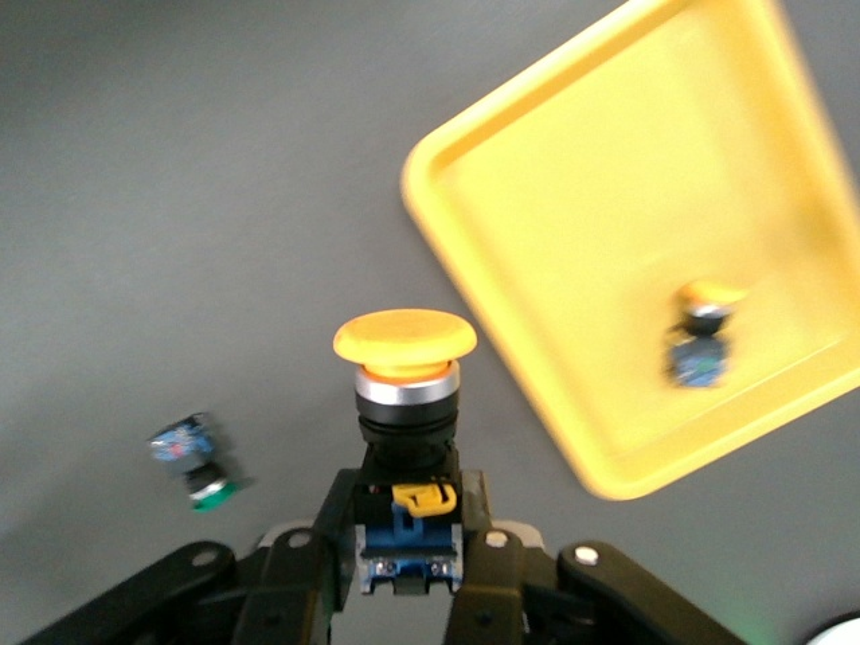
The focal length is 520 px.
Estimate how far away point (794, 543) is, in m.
0.48
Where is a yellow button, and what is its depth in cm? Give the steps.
Position in the image: (398, 343)
Endpoints: (333, 345), (475, 345)
Apparent size = 475 - 333 = 142 px
Real size ≈ 4.0 cm
Distance = focal length * real size / apparent size = 520 * 4.0 / 142 = 14.6 cm
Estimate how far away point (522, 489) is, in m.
0.47
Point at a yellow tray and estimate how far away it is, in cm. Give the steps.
Position in the image: (661, 155)
Endpoints: (497, 347), (831, 138)
Apparent size = sqrt((831 - 497)^2 + (347 - 138)^2) = 394 px
Real size ≈ 27.2 cm
Distance = focal length * real size / apparent size = 520 * 27.2 / 394 = 35.9 cm
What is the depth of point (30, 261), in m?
0.41
